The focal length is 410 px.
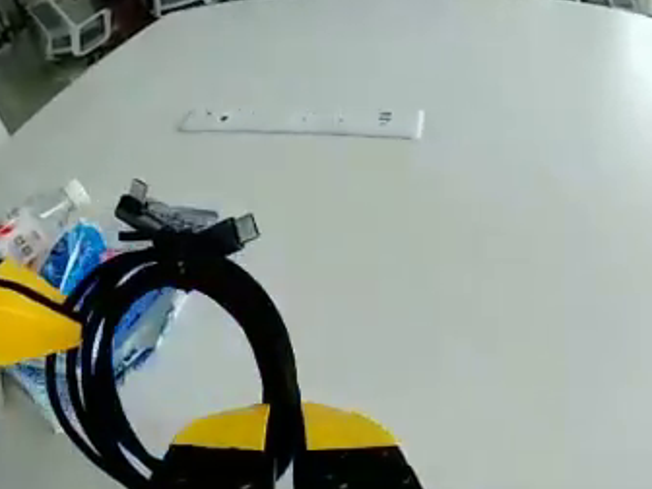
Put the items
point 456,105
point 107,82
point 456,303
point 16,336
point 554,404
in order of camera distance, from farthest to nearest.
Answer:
point 107,82, point 456,105, point 456,303, point 554,404, point 16,336

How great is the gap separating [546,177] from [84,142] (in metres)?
0.59

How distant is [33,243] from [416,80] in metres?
0.48

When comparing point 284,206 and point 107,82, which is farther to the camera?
point 107,82

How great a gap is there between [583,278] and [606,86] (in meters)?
0.35

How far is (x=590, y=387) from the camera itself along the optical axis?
8.37 inches

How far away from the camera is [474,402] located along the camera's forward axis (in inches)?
8.82

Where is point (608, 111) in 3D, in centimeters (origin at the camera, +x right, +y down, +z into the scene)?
(35.2, -15.2, 39.6)

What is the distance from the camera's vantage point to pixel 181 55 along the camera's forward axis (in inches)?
27.01

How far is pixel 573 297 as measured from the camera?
0.26 metres

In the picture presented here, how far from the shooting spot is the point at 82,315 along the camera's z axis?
13.9 centimetres

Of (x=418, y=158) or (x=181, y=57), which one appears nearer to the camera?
(x=418, y=158)

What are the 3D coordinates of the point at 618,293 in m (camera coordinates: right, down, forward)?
(0.222, 0.040, 0.250)

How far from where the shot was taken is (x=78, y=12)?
2.56 m

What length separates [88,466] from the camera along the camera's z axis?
0.21 metres

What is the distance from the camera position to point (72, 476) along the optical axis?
0.21 meters

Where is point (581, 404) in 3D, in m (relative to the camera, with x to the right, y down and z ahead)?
(0.162, 0.101, 0.207)

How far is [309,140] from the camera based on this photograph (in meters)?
0.42

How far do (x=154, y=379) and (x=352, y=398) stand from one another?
0.14 metres

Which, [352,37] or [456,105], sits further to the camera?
[352,37]

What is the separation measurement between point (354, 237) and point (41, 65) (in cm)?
465.0

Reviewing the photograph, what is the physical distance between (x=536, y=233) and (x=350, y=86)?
30.2cm

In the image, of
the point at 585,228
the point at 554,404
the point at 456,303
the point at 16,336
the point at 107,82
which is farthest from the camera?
the point at 107,82
